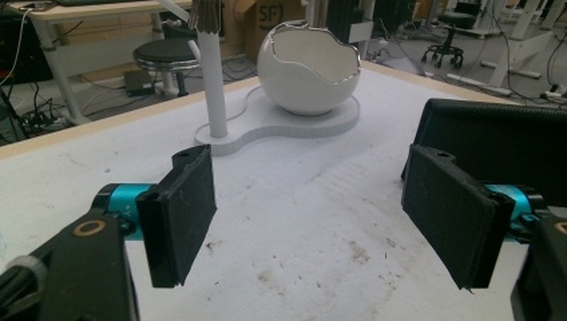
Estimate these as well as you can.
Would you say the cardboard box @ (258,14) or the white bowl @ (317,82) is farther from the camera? cardboard box
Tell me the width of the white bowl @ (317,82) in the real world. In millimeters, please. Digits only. 125
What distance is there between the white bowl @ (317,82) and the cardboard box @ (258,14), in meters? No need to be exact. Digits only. 2.38
